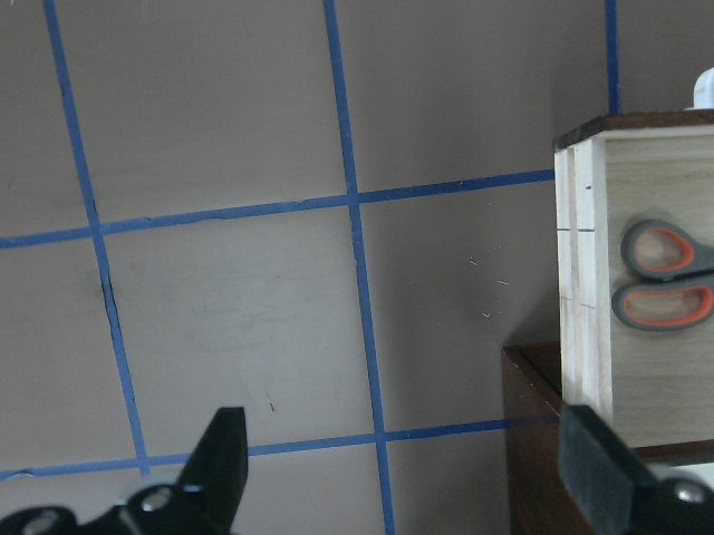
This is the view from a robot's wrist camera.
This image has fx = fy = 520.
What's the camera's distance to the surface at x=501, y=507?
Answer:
It's 51.5 cm away.
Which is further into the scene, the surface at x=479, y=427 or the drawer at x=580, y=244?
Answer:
The surface at x=479, y=427 is the farther one.
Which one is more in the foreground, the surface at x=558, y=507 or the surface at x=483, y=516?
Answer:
It's the surface at x=558, y=507.
